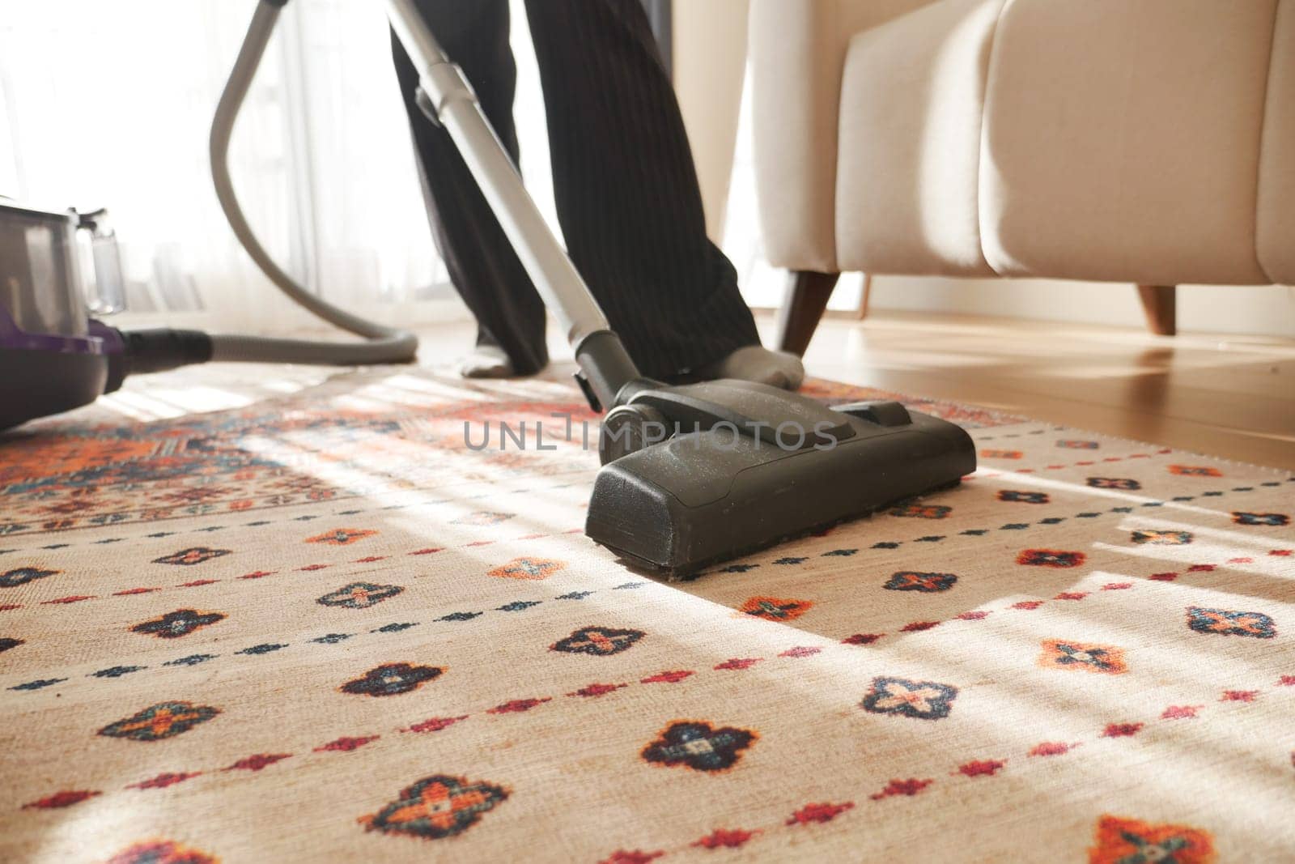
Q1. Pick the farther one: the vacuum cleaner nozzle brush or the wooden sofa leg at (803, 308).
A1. The wooden sofa leg is the more distant one.

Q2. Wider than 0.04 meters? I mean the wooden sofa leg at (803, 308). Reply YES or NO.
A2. YES.

